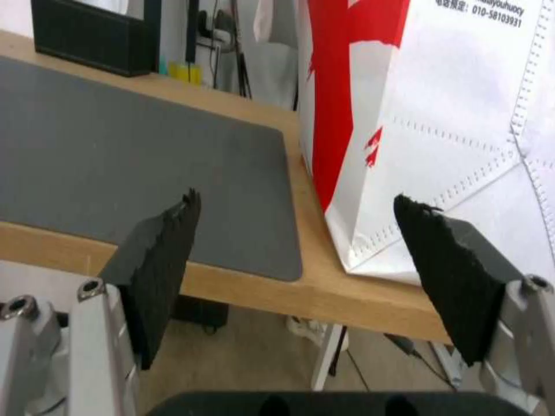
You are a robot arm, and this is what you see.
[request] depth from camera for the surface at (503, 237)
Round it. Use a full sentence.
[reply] From where the picture was taken, the surface at (503, 237) is about 0.21m away.
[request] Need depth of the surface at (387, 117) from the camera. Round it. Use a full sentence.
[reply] The distance from the camera to the surface at (387, 117) is 0.20m.
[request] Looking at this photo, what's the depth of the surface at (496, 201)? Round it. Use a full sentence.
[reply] The estimated depth of the surface at (496, 201) from the camera is 0.20m.
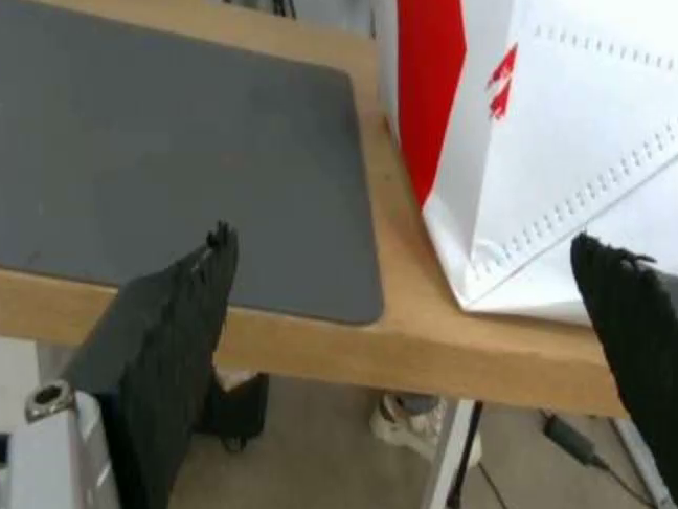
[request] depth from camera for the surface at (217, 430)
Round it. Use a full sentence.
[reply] From where the picture was taken, the surface at (217, 430) is about 1.18m away.
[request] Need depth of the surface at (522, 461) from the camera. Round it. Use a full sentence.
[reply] The distance from the camera to the surface at (522, 461) is 1.30m.
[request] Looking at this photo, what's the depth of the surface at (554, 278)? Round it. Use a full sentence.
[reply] The estimated depth of the surface at (554, 278) from the camera is 0.22m.
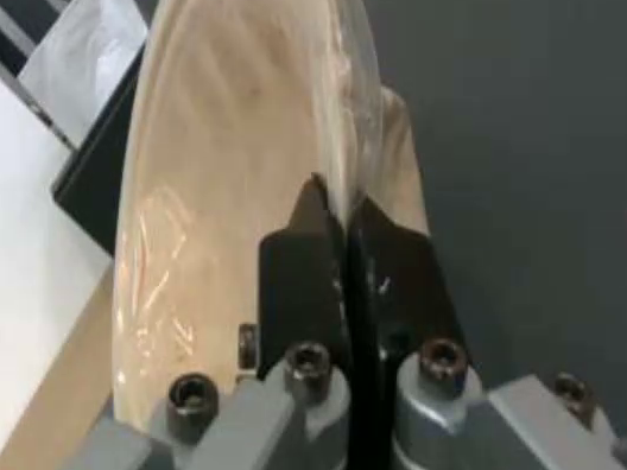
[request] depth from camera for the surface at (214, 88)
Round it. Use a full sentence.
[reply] From where the picture was taken, the surface at (214, 88) is about 0.21m away.
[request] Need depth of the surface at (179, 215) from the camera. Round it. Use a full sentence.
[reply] The distance from the camera to the surface at (179, 215) is 0.22m.
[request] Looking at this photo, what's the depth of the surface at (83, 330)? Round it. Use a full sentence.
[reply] The estimated depth of the surface at (83, 330) from the camera is 0.59m.
